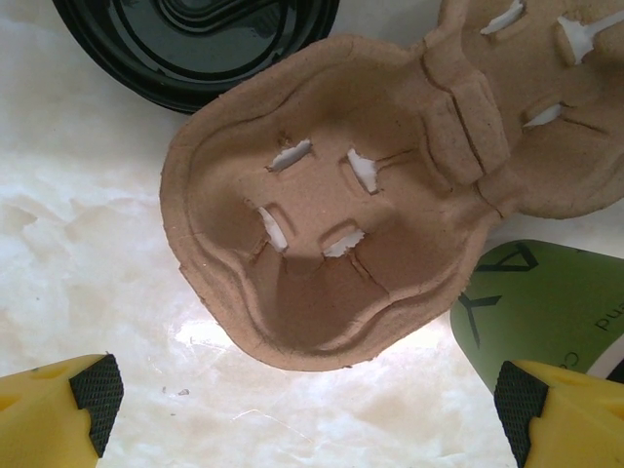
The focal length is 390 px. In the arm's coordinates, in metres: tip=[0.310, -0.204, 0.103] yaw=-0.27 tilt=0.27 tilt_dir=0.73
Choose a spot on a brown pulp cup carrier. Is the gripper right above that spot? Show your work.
Brown pulp cup carrier: pixel (441, 114)
Where the gripper would land: (282, 276)
Offset right in the picture ≈ 0.051 m
Offset up in the picture ≈ 0.066 m
Picture right, in the arm's axes = (cos(yaw), sin(yaw)) = (cos(-0.27), sin(-0.27)) = (0.964, -0.267)
Picture up, in the arm's axes = (-sin(yaw), cos(yaw)) = (0.267, 0.964)
Move = offset right · picture right + offset up · picture up = 0.051 · (0.964, -0.267) + 0.066 · (0.267, 0.964) = (0.067, 0.050) m
New position = tip + move = (0.310, -0.204) + (0.067, 0.050) = (0.377, -0.154) m
Distance to move = √(0.067² + 0.050²) = 0.084 m
Lined up (within 0.02 m)? 0.084 ≥ 0.02, so no
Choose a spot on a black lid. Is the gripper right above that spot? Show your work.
Black lid: pixel (178, 53)
Where the gripper would land: (282, 276)
Offset right in the picture ≈ -0.037 m
Offset up in the picture ≈ 0.088 m
Picture right, in the arm's axes = (cos(yaw), sin(yaw)) = (cos(-0.27), sin(-0.27)) = (0.964, -0.267)
Picture up, in the arm's axes = (-sin(yaw), cos(yaw)) = (0.267, 0.964)
Move = offset right · picture right + offset up · picture up = -0.037 · (0.964, -0.267) + 0.088 · (0.267, 0.964) = (-0.012, 0.095) m
New position = tip + move = (0.310, -0.204) + (-0.012, 0.095) = (0.298, -0.109) m
Distance to move = √((-0.012)² + 0.095²) = 0.096 m
Lined up (within 0.02 m)? 0.096 ≥ 0.02, so no
